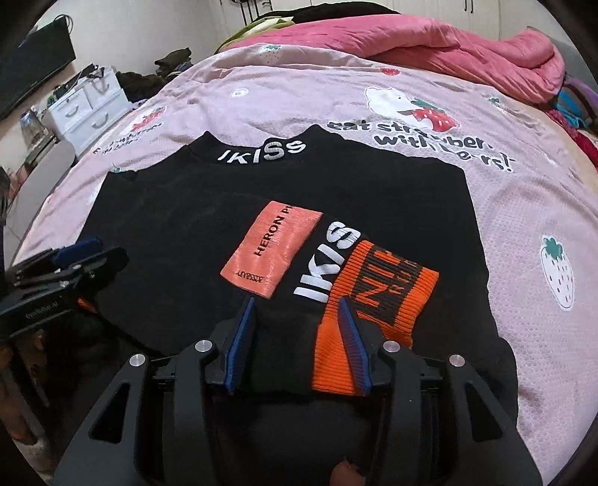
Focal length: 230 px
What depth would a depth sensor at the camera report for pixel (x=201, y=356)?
6.8 cm.
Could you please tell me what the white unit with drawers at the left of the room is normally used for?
Storing belongings
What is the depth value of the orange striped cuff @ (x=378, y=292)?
10.9 cm.
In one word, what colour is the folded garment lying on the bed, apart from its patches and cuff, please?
Black
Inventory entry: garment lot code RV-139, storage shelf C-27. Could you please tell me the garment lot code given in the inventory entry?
The garment lot code is RV-139.
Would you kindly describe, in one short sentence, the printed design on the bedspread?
The bedspread is printed with strawberries, a cartoon character and some lettering.
